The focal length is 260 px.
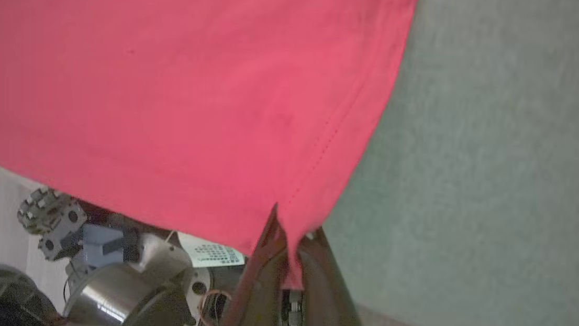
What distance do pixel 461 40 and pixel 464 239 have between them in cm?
11.6

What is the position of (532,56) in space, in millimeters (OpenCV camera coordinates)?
(133, -58, 140)

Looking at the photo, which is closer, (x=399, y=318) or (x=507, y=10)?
(x=507, y=10)

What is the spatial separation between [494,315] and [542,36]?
0.545ft

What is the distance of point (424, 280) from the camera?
161 mm

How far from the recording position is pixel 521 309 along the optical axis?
0.147 metres

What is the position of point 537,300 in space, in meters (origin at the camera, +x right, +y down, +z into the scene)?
(0.151, 0.083, 0.144)

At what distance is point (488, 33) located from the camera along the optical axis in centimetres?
14.5

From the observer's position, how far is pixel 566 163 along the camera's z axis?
0.451 feet

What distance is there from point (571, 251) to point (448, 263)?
0.068 m

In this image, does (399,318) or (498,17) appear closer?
(498,17)

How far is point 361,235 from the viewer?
0.551ft

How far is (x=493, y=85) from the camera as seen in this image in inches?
5.71

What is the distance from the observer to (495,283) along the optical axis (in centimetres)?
15.0

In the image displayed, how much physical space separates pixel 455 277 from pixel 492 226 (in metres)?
0.039

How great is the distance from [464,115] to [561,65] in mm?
56

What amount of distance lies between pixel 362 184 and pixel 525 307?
12.6 cm

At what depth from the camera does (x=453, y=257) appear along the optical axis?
15.5 centimetres

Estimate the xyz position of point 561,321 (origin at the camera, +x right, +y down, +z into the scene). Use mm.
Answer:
(166, 96, 140)

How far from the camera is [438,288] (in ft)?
0.523
